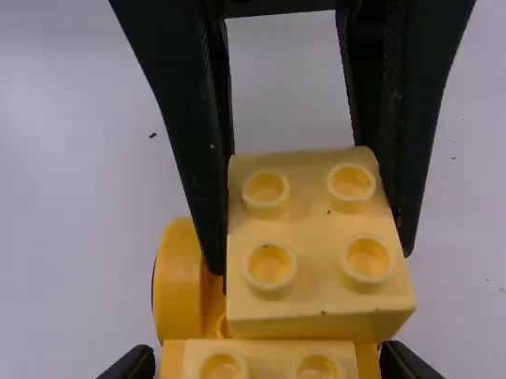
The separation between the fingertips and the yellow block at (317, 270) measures 4.2 centimetres.
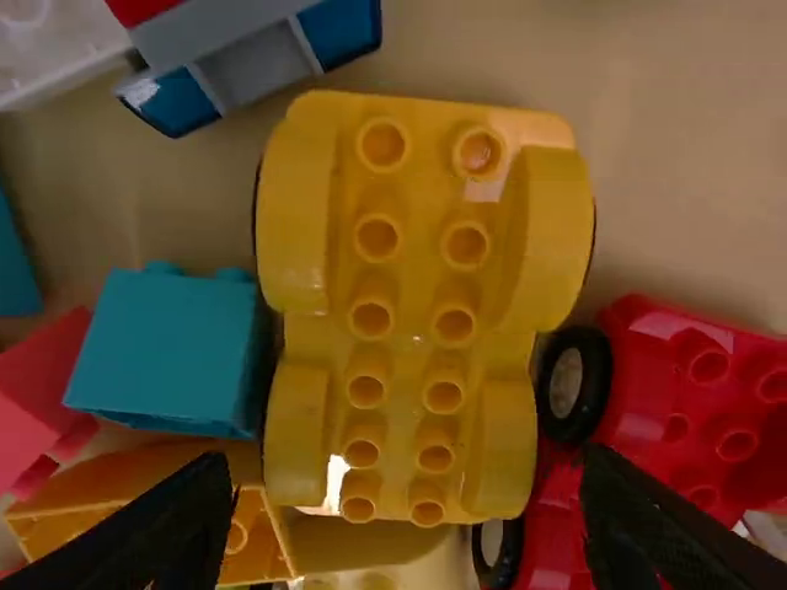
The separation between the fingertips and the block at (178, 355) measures 5.1 centimetres.
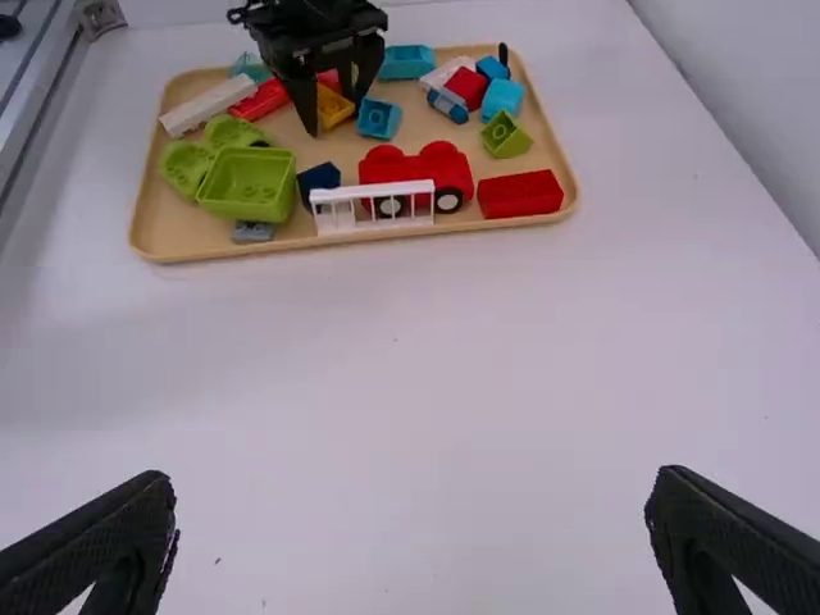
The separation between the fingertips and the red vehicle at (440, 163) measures 36.7 centimetres.
